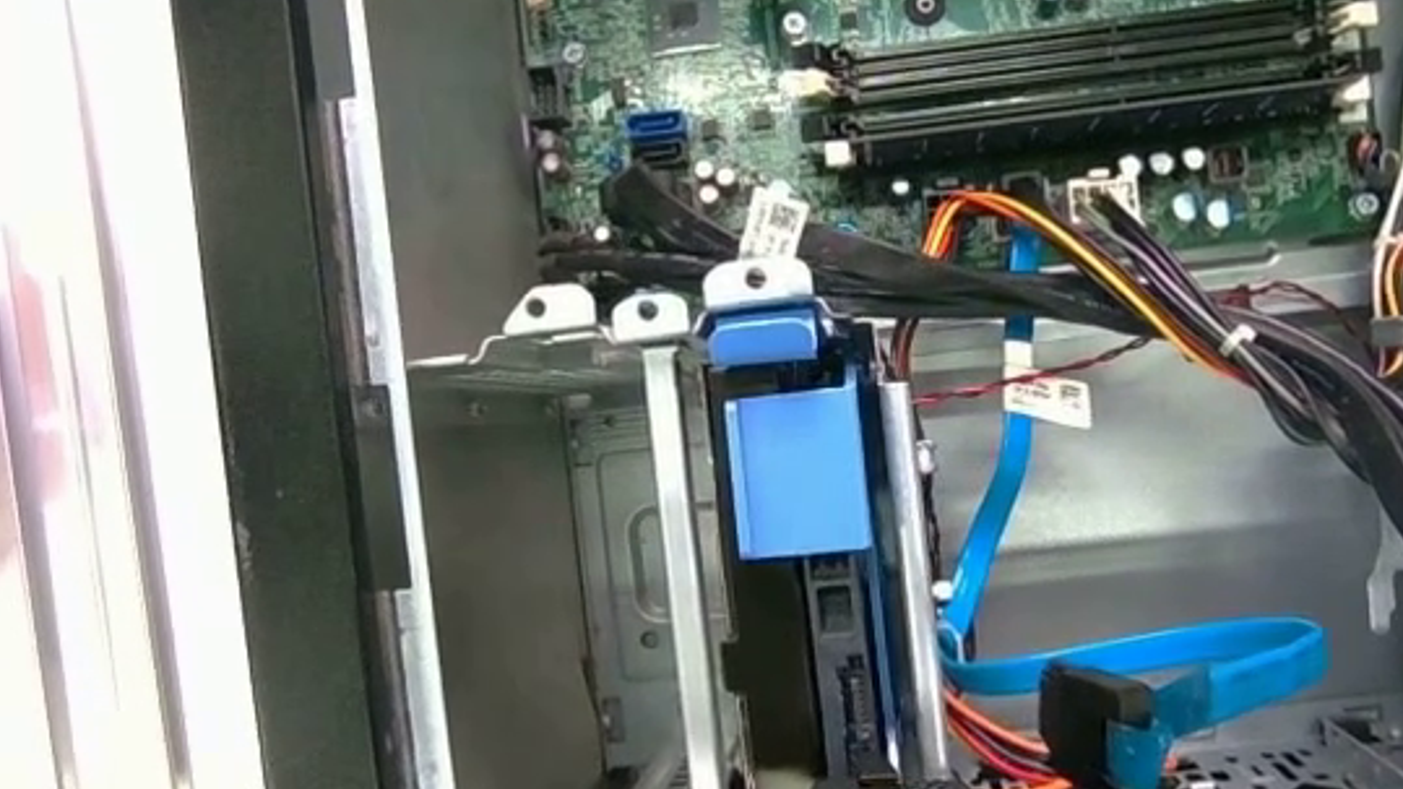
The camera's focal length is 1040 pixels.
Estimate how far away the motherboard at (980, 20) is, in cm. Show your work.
Real size ~ 24.1 cm
Edge pixels: (521, 20), (1373, 20)
Size in the image = 1373 - 521 = 852 px
Distance from the camera = focal length * real size / size in the image = 1040 * 24.1 / 852 = 29.4 cm
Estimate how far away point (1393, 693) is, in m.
0.314
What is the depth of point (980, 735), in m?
0.190
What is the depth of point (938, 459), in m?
0.323
